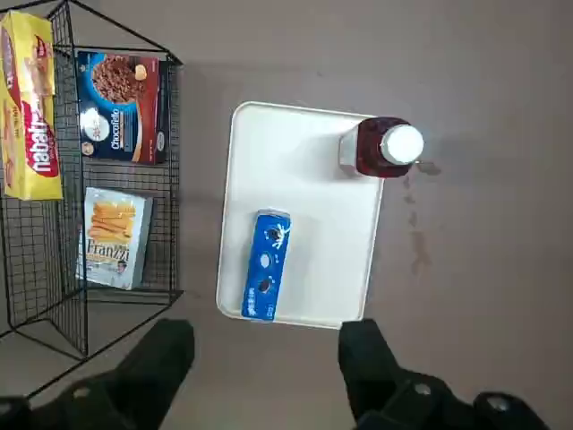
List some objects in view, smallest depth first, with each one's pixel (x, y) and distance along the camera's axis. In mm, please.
dark red bottle: [379, 147], 374 mm
yellow snack bag: [29, 154], 376 mm
dark blue cereal box: [124, 114], 527 mm
blue cookie package: [269, 245], 550 mm
white tray: [281, 158], 593 mm
black wire basket: [47, 305], 632 mm

